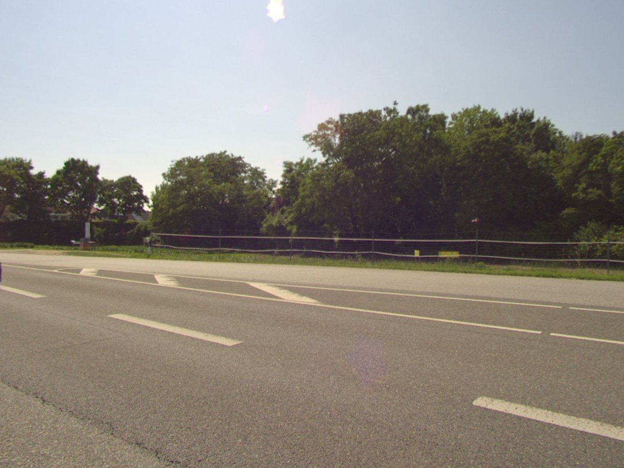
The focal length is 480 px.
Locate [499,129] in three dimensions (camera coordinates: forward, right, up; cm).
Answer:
(4639, 1763, 962)

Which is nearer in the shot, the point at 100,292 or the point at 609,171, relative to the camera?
the point at 100,292

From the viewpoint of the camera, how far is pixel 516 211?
44796 millimetres

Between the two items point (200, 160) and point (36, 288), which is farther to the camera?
point (200, 160)

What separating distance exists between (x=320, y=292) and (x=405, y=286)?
90.1 inches

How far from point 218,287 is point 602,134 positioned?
41052 mm

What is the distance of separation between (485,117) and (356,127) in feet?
64.0

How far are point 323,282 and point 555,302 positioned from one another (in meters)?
5.31

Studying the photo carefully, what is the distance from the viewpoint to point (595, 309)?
7.97m

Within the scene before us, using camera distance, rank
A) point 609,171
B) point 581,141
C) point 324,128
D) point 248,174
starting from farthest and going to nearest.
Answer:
point 248,174 → point 324,128 → point 581,141 → point 609,171

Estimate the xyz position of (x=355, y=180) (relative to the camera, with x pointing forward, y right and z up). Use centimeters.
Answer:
(4446, 394, 477)

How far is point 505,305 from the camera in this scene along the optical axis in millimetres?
8414

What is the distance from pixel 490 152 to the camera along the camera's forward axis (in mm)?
44015

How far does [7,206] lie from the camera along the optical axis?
74.6m

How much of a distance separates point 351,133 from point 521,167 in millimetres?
16329

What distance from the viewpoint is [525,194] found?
47053 mm

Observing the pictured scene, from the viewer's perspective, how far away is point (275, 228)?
61.0 metres

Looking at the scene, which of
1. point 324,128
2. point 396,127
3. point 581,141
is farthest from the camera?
point 324,128

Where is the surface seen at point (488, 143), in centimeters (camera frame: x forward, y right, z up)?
(4523, 1616, 815)

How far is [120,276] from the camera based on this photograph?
1346 cm

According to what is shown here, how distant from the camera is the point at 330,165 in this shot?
162ft

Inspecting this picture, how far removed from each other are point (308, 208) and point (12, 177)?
51.3 meters

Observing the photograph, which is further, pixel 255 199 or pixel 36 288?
pixel 255 199
